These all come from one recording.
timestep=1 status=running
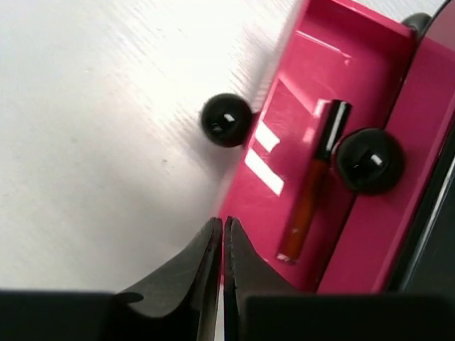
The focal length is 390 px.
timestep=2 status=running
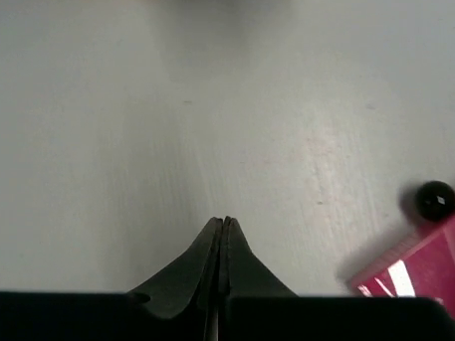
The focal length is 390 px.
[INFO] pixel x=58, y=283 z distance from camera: 32.7cm
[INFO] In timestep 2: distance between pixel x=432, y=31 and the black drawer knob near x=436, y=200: 14.4cm
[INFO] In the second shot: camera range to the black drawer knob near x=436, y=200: 27.4cm
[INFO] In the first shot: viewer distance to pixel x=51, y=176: 30.4cm
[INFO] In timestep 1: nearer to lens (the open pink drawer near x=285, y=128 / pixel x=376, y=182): Pixel x=376, y=182
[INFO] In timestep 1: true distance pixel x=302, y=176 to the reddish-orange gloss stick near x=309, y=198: 1.5cm
